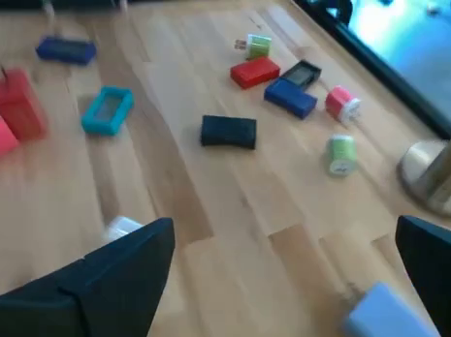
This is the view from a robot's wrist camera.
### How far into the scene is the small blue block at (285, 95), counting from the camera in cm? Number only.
40.2

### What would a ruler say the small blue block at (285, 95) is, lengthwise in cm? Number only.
6.5

